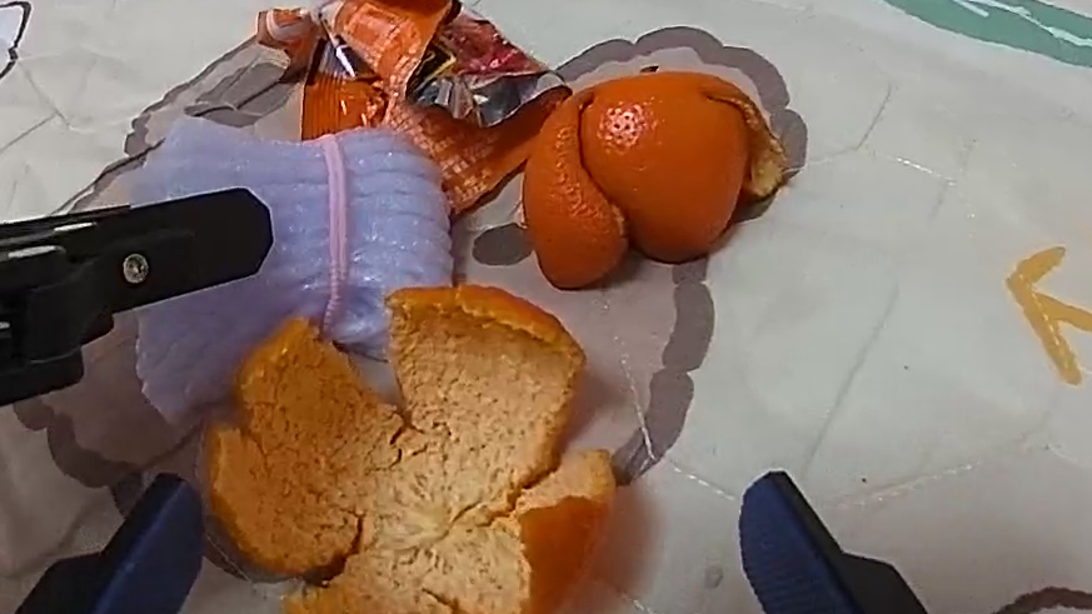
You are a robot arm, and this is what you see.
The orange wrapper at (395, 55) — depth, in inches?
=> about 7 in
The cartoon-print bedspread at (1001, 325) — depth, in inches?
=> about 5 in
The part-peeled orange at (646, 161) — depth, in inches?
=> about 6 in
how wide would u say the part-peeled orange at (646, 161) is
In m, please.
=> about 0.04 m
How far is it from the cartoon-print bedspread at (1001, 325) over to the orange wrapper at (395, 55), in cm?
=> about 16 cm
